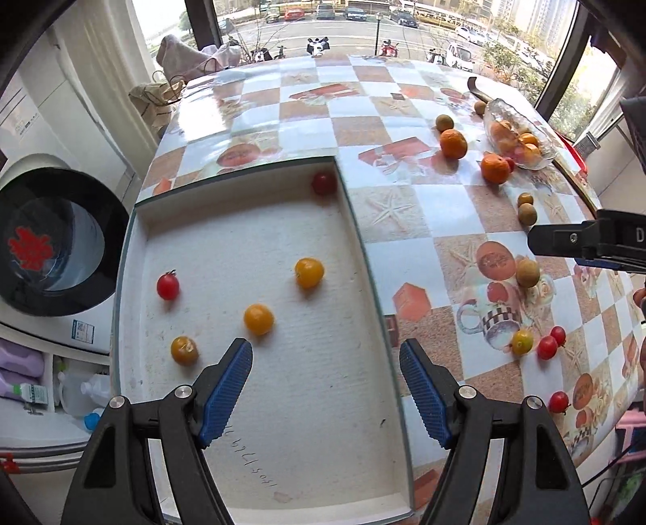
Query: Sweeping across the image from its right edge, which of the yellow tomato at 310,270 or the brown fruit at 528,272 would the gripper draw level with first?
Result: The brown fruit
Query: In 'from the camera, the brown fruit at 528,272 is on the ___ of the yellow tomato at 310,270', which option is correct, right or left?
Result: Right
